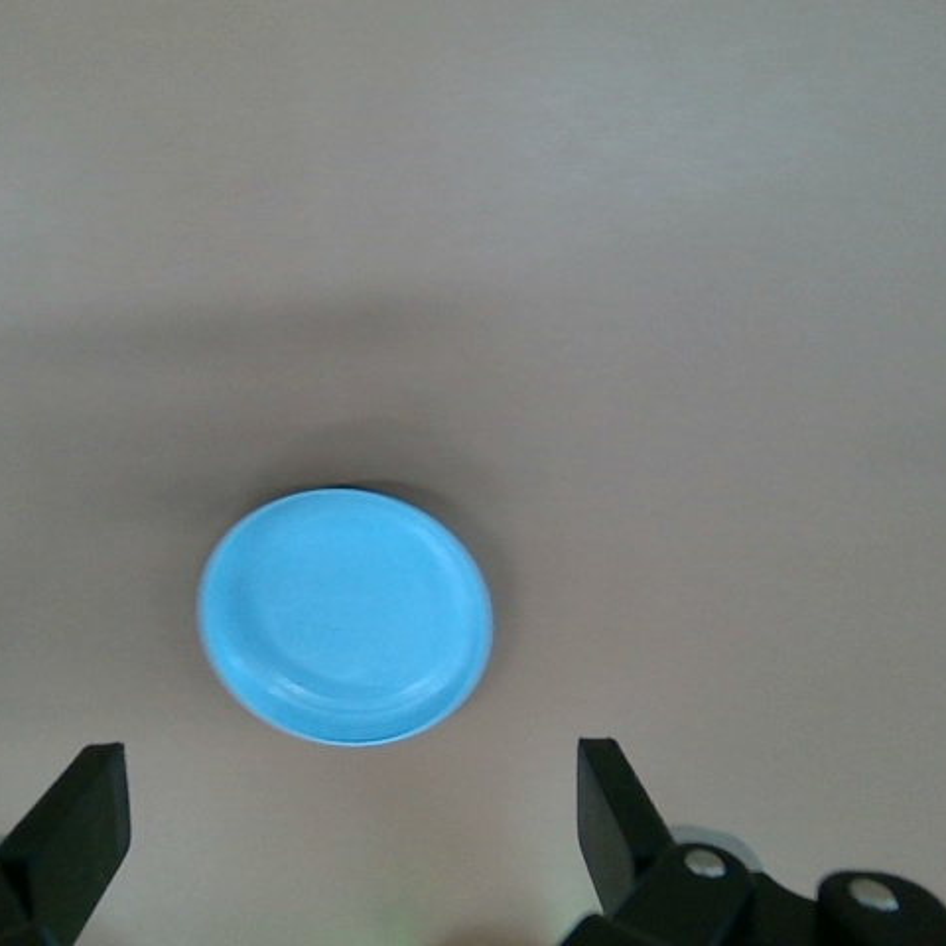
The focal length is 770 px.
Gripper needs to go left or right to reach the blue plate at column 343, row 609? Tell me briefly. Should be left.
Advance the TCP 49 cm along its approach direction: would it remain short of the blue plate at column 343, row 609? Nope
